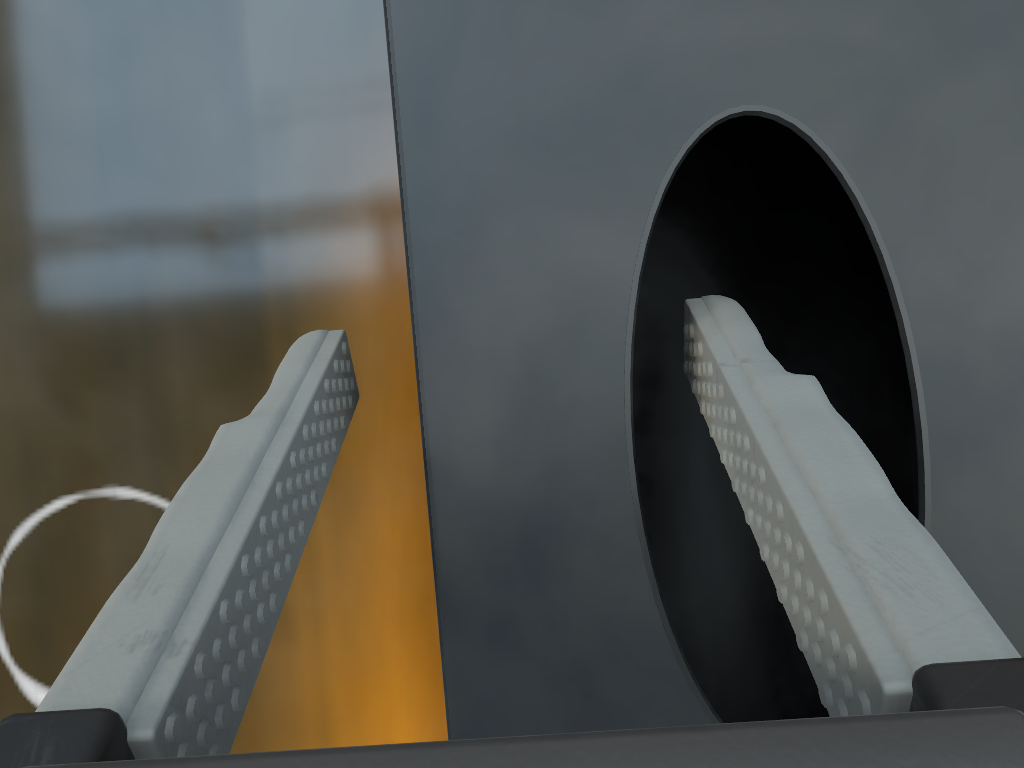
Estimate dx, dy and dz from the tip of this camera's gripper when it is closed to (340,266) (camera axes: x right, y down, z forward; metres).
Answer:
(-0.051, -0.027, 0.060)

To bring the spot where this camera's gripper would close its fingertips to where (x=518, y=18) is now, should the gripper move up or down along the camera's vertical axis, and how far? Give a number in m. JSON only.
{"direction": "up", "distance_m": 0.058}

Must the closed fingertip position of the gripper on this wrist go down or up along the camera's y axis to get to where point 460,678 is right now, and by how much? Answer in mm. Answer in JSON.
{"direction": "down", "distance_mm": 60}

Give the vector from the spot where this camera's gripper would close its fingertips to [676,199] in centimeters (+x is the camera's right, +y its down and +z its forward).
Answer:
(4.5, -4.4, 5.1)

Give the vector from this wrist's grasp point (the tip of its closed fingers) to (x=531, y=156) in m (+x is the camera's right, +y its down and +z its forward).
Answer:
(0.002, -0.033, -0.028)

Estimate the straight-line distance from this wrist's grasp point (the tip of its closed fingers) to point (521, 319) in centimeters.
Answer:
2.8

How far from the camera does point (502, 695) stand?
14.0 cm

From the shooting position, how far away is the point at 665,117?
0.457ft

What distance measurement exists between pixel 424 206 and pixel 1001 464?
111 millimetres

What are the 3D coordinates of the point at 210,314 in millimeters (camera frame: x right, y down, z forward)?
(-89, -20, 230)

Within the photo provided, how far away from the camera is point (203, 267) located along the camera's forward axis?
230 millimetres

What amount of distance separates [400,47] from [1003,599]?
14.5 cm

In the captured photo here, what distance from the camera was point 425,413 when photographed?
14.1 centimetres

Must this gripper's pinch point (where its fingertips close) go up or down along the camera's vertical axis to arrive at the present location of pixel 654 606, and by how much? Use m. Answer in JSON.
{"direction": "down", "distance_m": 0.047}

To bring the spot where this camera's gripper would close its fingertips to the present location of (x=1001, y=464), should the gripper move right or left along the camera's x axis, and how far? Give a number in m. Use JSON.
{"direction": "right", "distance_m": 0.084}

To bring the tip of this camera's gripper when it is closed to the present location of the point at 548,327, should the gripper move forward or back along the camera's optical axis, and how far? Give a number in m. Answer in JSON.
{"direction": "back", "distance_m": 0.028}

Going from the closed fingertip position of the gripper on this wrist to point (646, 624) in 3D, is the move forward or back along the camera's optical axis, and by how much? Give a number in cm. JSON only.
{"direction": "back", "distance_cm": 2.9}

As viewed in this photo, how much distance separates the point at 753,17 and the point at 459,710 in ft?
0.440

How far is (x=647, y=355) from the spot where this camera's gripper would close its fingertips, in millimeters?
63

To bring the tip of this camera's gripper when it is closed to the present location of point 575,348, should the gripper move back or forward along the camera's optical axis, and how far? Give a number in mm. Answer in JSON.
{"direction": "back", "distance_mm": 28}
